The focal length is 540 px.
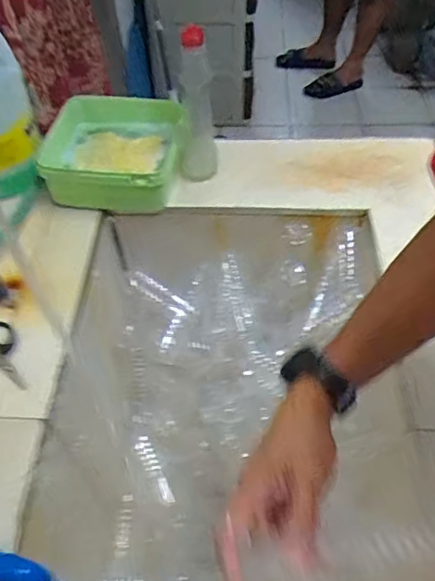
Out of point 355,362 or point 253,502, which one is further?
point 355,362

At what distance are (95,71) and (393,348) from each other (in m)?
1.33

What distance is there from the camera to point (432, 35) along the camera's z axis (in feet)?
8.32

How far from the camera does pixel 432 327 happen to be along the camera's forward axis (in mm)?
471

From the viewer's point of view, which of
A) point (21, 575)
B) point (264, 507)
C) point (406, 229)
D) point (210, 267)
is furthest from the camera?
point (210, 267)

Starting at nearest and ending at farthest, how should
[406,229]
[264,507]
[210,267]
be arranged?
[264,507] → [406,229] → [210,267]

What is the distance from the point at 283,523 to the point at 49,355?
355mm

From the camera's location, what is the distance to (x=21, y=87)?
82.8 cm

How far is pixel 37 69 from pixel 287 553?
1.00 m

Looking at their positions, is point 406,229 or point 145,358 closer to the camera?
point 406,229

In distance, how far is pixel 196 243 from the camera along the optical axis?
2.651 feet

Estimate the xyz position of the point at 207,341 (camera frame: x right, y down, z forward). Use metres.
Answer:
(-0.016, 0.080, 0.854)

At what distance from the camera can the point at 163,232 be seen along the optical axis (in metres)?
0.79

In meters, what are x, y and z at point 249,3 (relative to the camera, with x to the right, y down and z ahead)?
(0.136, -1.240, 2.331)

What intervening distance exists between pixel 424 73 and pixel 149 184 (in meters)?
2.22

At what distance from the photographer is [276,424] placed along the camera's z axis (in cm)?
44.2

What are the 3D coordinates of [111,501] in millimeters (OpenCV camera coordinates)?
(-161, 322, 814)

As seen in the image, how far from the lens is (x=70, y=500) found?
781 mm

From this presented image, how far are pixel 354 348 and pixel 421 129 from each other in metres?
2.21

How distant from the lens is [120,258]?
2.678 feet

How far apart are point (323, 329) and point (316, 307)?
62 millimetres

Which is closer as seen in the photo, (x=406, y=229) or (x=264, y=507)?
(x=264, y=507)

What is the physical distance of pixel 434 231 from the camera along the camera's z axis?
476 millimetres
